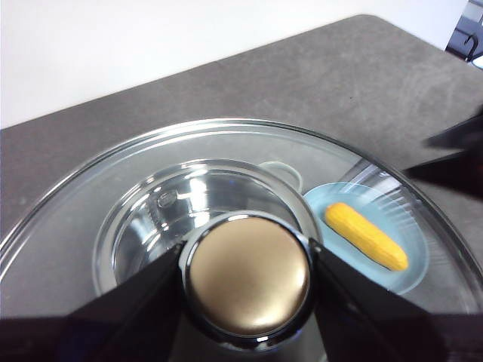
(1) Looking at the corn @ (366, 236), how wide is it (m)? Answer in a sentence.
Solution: The true width of the corn @ (366, 236) is 0.044 meters.
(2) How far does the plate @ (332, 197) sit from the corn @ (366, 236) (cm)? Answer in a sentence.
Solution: The direct distance between the corn @ (366, 236) and the plate @ (332, 197) works out to 9.5 centimeters.
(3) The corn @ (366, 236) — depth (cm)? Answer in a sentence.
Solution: The distance between the lens and the corn @ (366, 236) is 49.5 centimeters.
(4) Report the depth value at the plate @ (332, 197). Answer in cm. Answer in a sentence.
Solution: From the viewpoint of this photo, the plate @ (332, 197) is 56.9 centimeters away.
